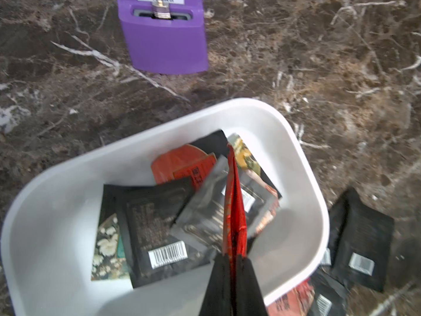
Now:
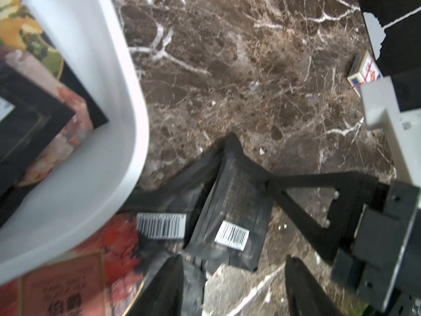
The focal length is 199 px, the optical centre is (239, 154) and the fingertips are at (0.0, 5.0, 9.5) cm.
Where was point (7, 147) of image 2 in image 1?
[251, 219]
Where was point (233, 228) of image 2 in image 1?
[361, 258]
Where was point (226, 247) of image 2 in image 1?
[358, 272]
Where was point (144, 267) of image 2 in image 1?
[312, 281]
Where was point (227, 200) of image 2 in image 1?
[355, 238]
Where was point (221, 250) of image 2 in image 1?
[355, 274]
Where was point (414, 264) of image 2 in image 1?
out of view
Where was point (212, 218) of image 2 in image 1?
[346, 251]
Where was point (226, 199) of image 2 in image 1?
[354, 238]
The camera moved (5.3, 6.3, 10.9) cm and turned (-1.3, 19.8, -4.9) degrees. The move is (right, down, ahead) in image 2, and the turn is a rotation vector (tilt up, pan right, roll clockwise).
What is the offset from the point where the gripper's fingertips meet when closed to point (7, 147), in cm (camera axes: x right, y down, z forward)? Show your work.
In image 1: (251, 219)
Lens distortion: small
With the camera's turn undone = (251, 219) rotated by (1.3, -19.8, 4.9) degrees = (175, 215)
Parallax in x = 175 - 7 = 168 px
Pixels from centre = 175 - 239 = -64 px
Depth = (focal length · move right - pixels from centre · move ahead) / parallax = (199 · 5.3 - (-64) · 10.9) / 168 = (1054.7 - (-697.6)) / 168 = 1752.3 / 168 = 10.4 cm
Right of the camera = (x - centre x) · depth / focal length = (7 - 239) · 10.4 / 199 = -12.1 cm
Down from the camera = (y - centre y) · depth / focal length = (147 - 154) · 10.4 / 199 = -0.4 cm
From the fingertips = (right, down, depth) - fingertips = (-12.1, -0.4, 10.4) - (0.0, 5.0, 9.5) = (-12.1, -5.4, 0.9) cm
Between the fingers? no
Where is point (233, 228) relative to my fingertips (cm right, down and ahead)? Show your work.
In image 1: (361, 258)
Lens distortion: small
With the camera's turn undone = (361, 258) rotated by (1.3, -19.8, 4.9) degrees = (272, 246)
Parallax in x = 272 - 233 = 39 px
Pixels from centre = 272 - 239 = 33 px
Depth = (focal length · move right - pixels from centre · move ahead) / parallax = (199 · 5.3 - 33 · 10.9) / 39 = (1054.7 - 359.7) / 39 = 695 / 39 = 17.8 cm
Right of the camera ≈ -0.6 cm
Down from the camera ≈ 6.2 cm
From the fingertips = (right, down, depth) - fingertips = (-0.6, 6.2, 17.8) - (0.0, 5.0, 9.5) = (-0.6, 1.2, 8.3) cm
Between the fingers? no
